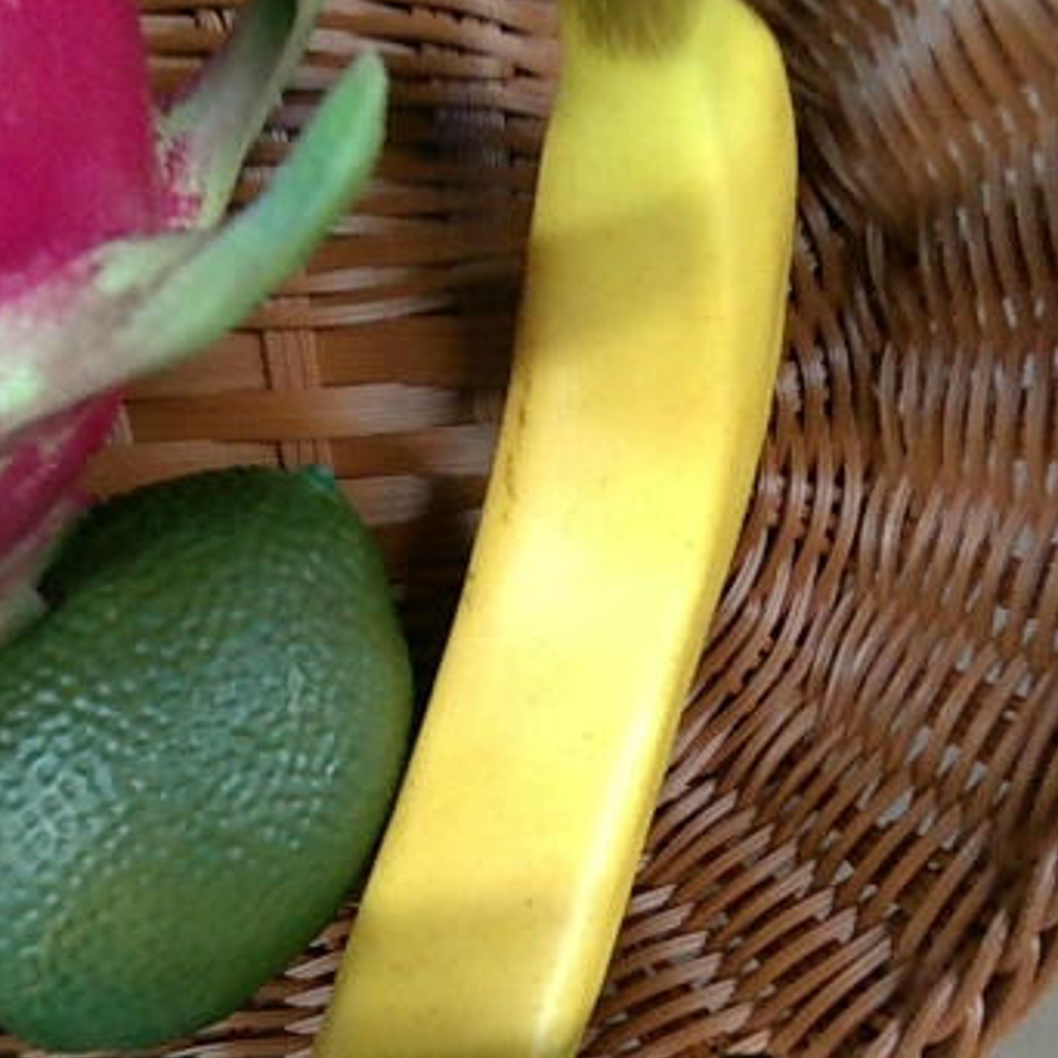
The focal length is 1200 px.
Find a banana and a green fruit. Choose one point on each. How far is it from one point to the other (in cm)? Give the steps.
Banana: pixel (549, 663), depth ~ 15.9 cm
Green fruit: pixel (162, 756), depth ~ 14.8 cm
Difference in the image plane ~ 4.9 cm
Depth difference = 15.9 - 14.8 = 1.1 cm
Total distance = sqrt(difference in the image plane**2 + depth difference**2) = sqrt(4.9**2 + 1.1**2) = 5.0 cm
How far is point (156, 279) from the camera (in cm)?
9.2
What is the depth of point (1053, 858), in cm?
16.3
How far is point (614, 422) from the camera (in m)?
0.151
